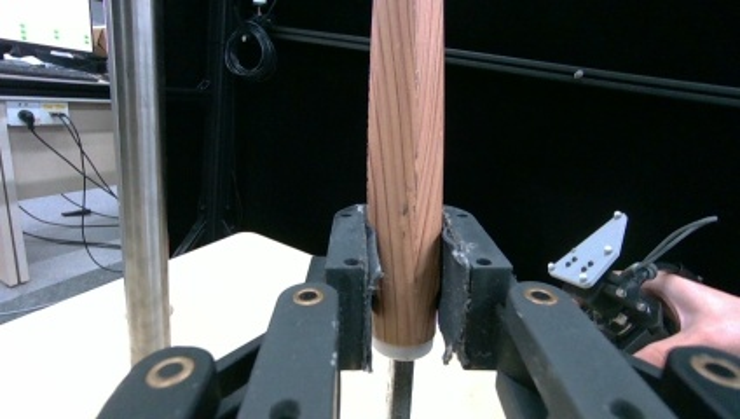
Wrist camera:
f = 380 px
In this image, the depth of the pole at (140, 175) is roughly 15 centimeters.
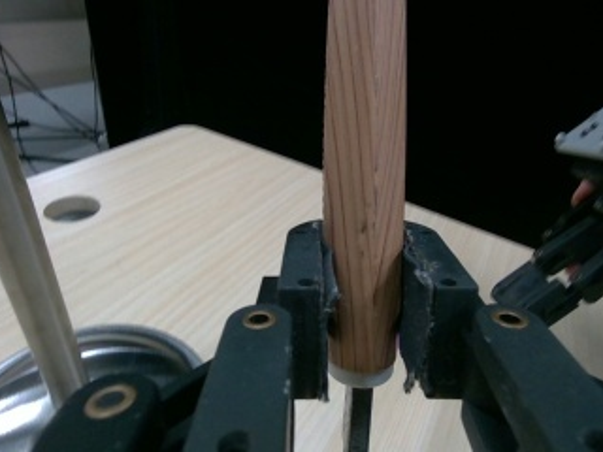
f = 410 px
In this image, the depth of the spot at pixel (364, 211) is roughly 9 centimeters.
